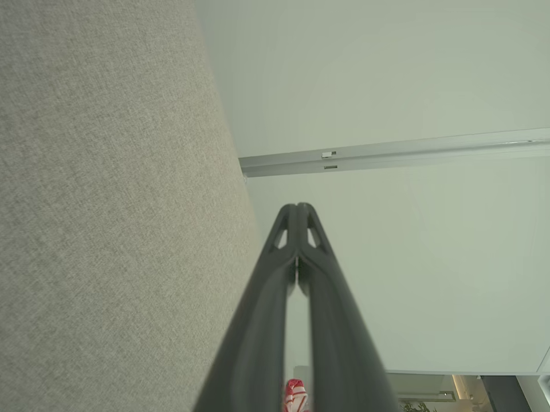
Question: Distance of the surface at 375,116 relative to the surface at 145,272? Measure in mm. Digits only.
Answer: 568

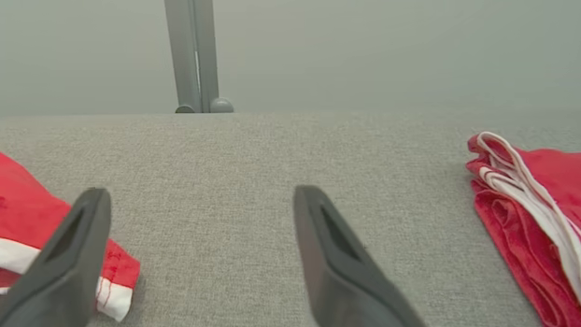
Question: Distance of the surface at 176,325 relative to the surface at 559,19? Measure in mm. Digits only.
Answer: 667

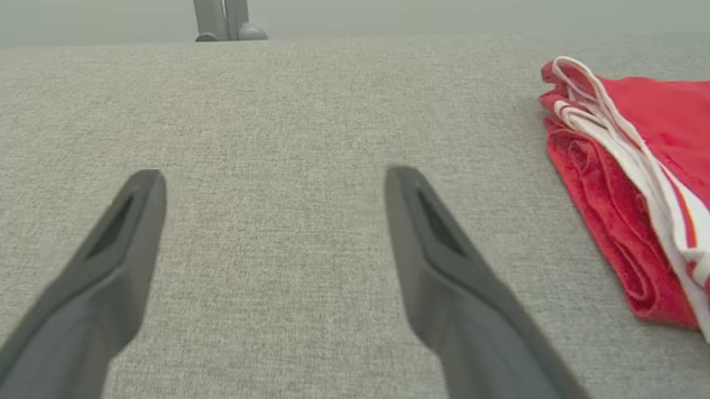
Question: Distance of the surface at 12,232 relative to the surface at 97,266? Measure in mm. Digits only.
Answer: 193

